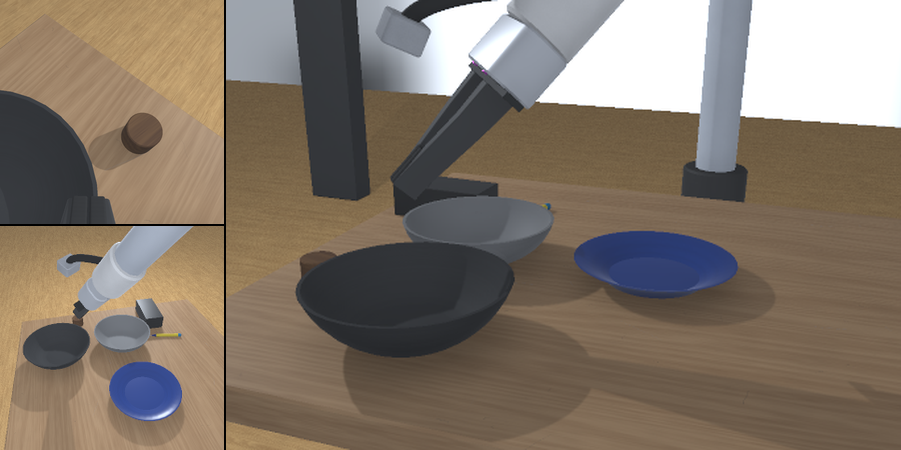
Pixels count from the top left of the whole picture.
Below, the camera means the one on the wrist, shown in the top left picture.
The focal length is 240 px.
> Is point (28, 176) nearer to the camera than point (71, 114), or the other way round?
Point (28, 176) is closest.
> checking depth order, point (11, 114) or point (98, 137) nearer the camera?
The closer one is point (11, 114).
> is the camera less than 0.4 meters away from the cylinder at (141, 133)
Yes.
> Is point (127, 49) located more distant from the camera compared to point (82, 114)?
Yes.
